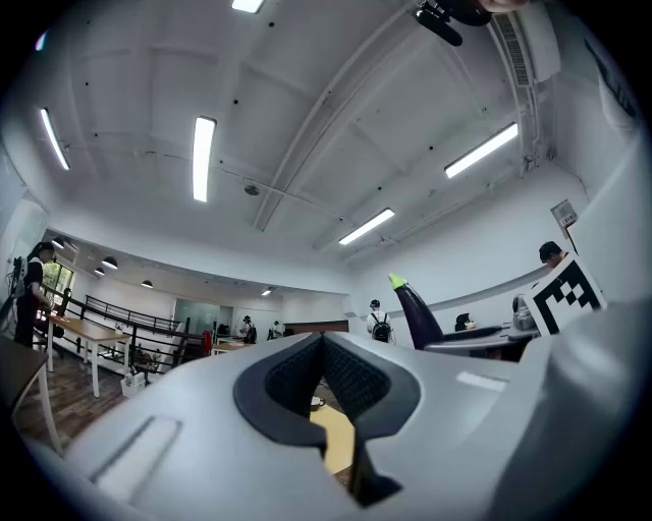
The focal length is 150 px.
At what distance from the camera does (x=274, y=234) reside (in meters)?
3.818

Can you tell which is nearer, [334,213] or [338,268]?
[334,213]

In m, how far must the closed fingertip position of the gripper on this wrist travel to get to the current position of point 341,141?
2.562

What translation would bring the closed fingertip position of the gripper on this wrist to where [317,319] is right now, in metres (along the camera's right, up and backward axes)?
(-0.235, -2.411, -5.893)

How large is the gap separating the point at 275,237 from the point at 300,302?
410.0 cm

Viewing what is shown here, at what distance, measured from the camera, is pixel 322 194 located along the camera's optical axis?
283.8 cm

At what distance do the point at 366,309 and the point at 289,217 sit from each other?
126.63 inches

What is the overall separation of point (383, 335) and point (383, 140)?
331.8 centimetres

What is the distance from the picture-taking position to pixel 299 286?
369.2 centimetres

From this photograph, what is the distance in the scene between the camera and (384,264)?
13.116ft

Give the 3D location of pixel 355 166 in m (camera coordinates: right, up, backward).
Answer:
(0.532, 1.534, -2.294)

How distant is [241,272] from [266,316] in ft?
11.857

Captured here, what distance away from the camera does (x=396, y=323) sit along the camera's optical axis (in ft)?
11.255

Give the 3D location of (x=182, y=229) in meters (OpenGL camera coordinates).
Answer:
(-2.903, 0.608, -2.510)

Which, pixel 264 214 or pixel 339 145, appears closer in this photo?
pixel 339 145

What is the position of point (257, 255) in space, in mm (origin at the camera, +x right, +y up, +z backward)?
(-1497, 63, -3346)

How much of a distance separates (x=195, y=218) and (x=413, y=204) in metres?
4.717

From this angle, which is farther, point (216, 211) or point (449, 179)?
point (216, 211)

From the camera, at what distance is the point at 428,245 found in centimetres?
311.8

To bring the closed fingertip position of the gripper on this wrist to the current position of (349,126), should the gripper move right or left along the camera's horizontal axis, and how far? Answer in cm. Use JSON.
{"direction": "right", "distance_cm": 36.6}

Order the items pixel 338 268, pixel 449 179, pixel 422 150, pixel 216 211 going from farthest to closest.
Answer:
pixel 338 268 → pixel 216 211 → pixel 449 179 → pixel 422 150

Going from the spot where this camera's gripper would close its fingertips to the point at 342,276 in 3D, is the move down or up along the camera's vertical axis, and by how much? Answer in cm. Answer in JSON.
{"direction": "down", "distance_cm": 49.2}

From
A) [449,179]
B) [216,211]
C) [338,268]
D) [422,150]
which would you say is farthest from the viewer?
[338,268]

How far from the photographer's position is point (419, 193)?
265.6 centimetres

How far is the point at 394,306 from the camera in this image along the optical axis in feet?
11.494

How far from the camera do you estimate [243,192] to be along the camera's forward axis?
2.751 m

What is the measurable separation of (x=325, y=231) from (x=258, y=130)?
8.679 feet
